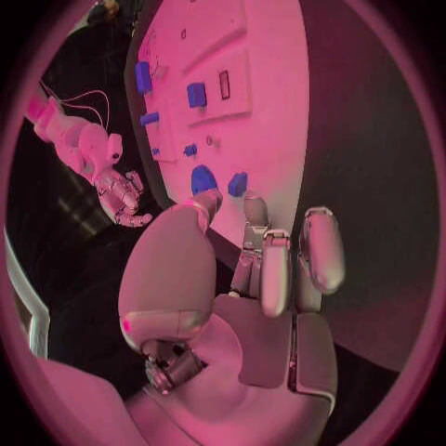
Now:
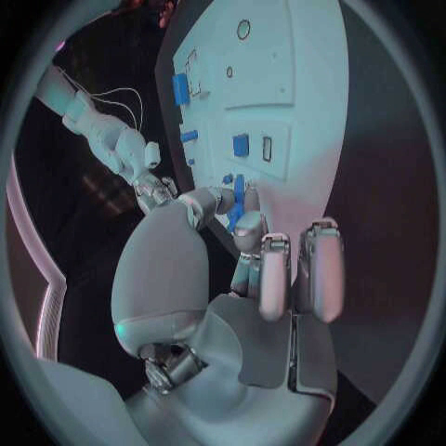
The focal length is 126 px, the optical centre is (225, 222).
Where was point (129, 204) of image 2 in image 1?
[104, 223]
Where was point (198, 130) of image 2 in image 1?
[160, 111]
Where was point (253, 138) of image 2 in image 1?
[208, 82]
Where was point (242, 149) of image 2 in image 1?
[199, 97]
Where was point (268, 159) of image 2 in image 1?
[227, 96]
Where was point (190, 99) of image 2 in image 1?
[153, 85]
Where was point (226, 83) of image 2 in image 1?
[180, 46]
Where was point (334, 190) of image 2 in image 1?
[310, 97]
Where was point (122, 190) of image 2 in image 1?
[95, 208]
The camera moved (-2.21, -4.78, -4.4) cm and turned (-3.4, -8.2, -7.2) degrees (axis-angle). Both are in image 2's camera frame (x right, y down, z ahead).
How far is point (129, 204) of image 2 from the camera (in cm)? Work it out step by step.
In image 1: (104, 223)
Lens distortion: too large to triangulate
Estimated depth: about 111.2 cm
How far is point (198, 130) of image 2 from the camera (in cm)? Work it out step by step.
In image 1: (160, 111)
Lens distortion: too large to triangulate
Estimated depth: about 25.8 cm
